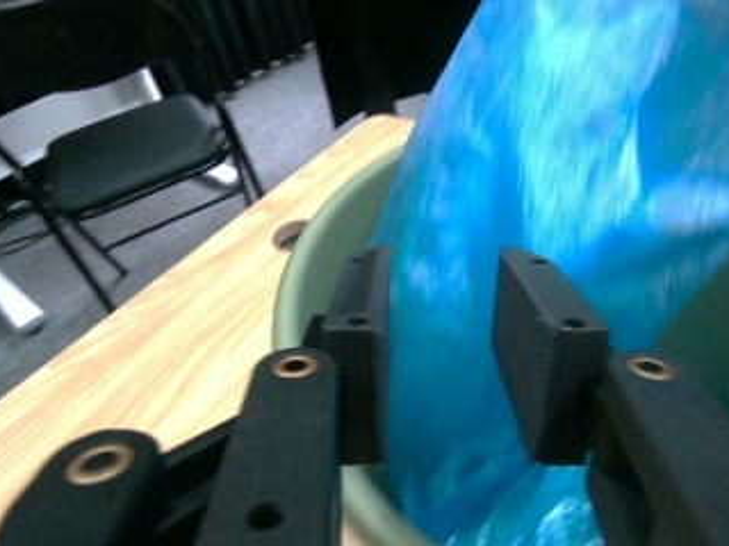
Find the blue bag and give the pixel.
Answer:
[602,217]

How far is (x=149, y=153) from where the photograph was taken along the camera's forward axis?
3.629ft

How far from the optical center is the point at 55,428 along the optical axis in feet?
1.303

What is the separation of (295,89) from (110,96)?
0.822m

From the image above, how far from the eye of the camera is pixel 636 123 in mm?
138

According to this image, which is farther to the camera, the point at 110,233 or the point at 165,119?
the point at 110,233

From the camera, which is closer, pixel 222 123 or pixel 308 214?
pixel 308 214

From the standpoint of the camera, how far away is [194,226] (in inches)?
64.43

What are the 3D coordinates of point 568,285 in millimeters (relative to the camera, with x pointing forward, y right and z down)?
(86, 36, 2)

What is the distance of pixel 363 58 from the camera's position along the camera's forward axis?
149.6cm

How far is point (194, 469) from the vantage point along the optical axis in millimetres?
66

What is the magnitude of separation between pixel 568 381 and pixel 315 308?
4.31 inches

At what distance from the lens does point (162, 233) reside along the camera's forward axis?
1641mm

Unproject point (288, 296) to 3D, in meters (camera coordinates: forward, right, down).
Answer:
(0.166, -0.025, 0.008)

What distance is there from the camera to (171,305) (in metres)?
0.476

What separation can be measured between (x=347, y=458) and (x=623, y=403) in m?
0.042

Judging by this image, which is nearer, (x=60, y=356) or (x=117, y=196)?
(x=60, y=356)

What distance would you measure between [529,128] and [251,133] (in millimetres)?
2053
